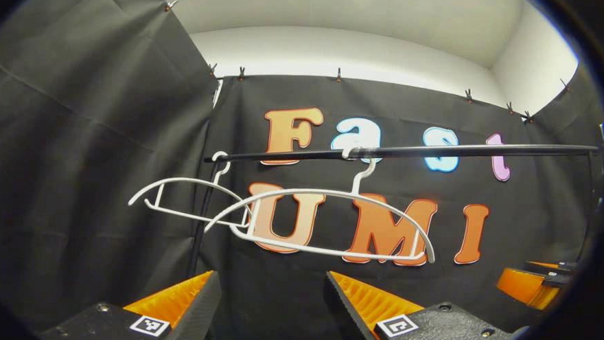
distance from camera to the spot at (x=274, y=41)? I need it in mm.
about 2005 mm
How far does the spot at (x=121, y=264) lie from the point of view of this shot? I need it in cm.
about 49.7 cm
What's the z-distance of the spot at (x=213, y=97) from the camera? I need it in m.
about 1.168 m
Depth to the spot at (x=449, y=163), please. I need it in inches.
about 33.0 in
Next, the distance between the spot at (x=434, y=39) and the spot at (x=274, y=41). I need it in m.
about 1.860 m
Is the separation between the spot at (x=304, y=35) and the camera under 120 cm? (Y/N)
N
